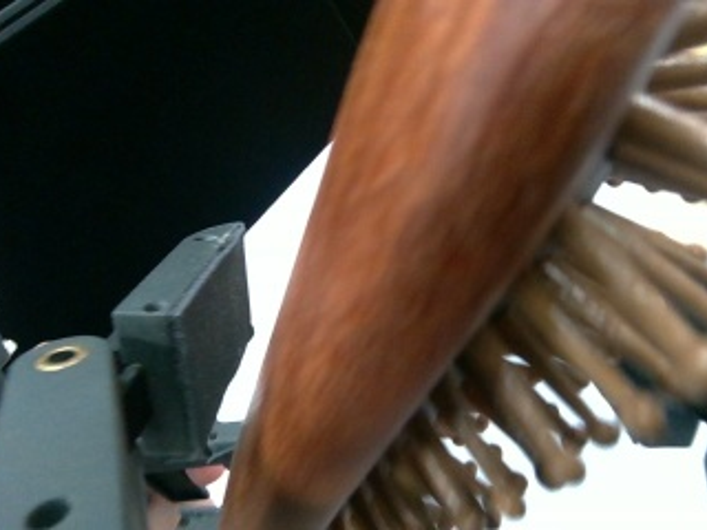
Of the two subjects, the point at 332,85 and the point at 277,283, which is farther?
the point at 332,85

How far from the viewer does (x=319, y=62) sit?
4.140 ft

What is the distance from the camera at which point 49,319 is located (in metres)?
1.052

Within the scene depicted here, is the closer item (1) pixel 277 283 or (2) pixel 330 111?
(1) pixel 277 283

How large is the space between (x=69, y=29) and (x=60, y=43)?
3.1 cm

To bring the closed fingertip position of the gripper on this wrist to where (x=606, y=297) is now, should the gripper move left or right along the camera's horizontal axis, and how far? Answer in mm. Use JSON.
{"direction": "right", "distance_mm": 22}

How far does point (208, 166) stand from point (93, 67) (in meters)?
0.300

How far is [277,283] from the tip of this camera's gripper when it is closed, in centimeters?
33.3

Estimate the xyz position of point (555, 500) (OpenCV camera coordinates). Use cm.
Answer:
(8.3, 9.7, 19.4)

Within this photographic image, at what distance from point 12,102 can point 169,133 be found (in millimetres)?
284

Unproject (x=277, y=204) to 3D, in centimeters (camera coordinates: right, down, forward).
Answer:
(-8.6, -6.9, 55.2)

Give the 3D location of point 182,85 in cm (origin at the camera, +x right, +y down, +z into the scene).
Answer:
(-37.9, -39.9, 107.1)

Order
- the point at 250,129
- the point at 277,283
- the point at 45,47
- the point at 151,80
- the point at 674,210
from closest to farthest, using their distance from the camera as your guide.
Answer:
1. the point at 674,210
2. the point at 277,283
3. the point at 45,47
4. the point at 151,80
5. the point at 250,129

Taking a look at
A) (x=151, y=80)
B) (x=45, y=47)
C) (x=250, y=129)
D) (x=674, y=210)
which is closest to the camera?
(x=674, y=210)

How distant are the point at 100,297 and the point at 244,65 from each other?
2.067ft

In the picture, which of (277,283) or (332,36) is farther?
(332,36)

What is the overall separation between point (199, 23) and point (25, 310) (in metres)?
0.723

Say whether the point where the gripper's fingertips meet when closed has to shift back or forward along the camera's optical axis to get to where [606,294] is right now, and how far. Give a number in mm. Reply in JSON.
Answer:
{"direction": "back", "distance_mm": 50}

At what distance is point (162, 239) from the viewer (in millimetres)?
1127

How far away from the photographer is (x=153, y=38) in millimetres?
1016

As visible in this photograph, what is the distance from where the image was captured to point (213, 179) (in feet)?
3.808

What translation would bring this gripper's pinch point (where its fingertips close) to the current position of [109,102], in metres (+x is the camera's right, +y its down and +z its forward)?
(-0.514, -0.341, 0.885)

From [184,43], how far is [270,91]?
0.223m

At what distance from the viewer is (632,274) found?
6.2 centimetres

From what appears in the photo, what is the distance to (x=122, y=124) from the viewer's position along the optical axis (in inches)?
40.20

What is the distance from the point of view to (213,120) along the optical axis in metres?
1.126

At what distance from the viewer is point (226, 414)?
0.343 meters
